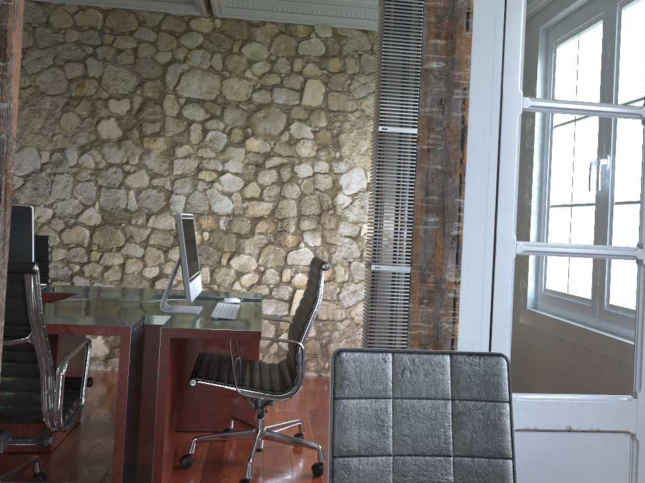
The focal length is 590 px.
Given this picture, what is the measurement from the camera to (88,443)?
3.10 m

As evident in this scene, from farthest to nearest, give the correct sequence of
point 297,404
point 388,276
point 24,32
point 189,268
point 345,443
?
1. point 24,32
2. point 297,404
3. point 189,268
4. point 388,276
5. point 345,443

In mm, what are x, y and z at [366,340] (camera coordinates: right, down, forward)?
(127, 283, 1701)

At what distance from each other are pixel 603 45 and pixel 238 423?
8.06 ft

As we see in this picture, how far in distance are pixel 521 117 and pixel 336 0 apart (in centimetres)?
319

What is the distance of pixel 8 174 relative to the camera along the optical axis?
1.69m

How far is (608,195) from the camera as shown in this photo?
5.80 feet

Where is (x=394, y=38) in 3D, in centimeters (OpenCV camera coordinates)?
(21, -59, 167)

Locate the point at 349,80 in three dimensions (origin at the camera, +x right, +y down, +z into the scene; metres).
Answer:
(0.21, -1.29, 4.62)

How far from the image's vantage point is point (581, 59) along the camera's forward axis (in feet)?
5.72

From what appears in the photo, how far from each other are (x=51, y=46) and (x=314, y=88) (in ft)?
6.65

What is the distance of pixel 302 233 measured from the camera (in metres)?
4.63

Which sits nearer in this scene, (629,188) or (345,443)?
(345,443)

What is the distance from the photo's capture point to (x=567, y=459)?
70.3 inches

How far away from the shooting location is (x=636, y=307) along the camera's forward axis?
70.4 inches

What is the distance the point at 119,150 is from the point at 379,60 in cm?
325

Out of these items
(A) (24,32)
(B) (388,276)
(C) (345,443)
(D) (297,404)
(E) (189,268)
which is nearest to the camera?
(C) (345,443)

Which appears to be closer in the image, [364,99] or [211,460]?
[211,460]

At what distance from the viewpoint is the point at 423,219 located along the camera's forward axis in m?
1.69

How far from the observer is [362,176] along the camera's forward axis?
4.66 m

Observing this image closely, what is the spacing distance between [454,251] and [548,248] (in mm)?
291

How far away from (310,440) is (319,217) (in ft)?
6.10

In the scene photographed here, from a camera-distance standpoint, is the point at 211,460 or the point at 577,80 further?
the point at 211,460
